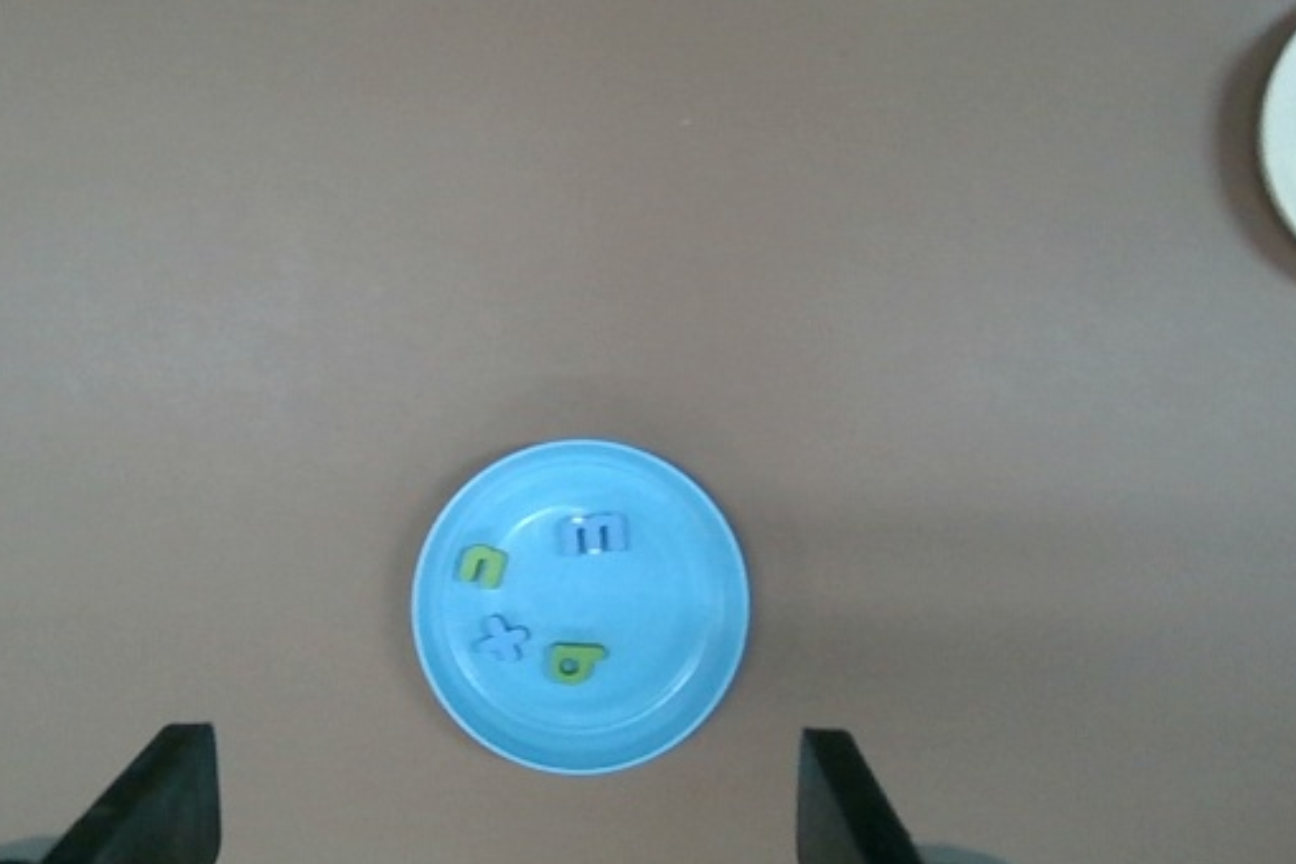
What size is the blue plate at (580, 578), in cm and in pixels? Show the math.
Real size ≈ 19.9 cm
Edge pixels: (581, 440), (581, 773)
Size in the image = 773 − 440 = 333 px
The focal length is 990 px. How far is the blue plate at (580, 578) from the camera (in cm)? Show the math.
Depth = focal length × real size / size in the image = 990 × 19.9 / 333 = 59.2 cm
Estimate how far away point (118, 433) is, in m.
0.601
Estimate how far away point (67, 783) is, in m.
0.598
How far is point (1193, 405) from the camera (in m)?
0.628
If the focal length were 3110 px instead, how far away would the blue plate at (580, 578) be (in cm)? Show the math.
Depth = focal length × real size / size in the image = 3110 × 19.9 / 333 = 185.9 cm
